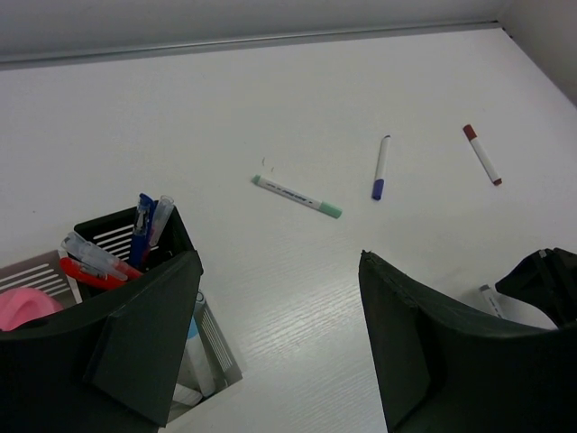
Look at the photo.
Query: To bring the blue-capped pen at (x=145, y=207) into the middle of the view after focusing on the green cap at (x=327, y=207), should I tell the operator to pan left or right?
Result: left
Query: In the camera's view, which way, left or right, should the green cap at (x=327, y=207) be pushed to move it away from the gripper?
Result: right
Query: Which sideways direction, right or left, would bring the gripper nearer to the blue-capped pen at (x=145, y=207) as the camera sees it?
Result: left
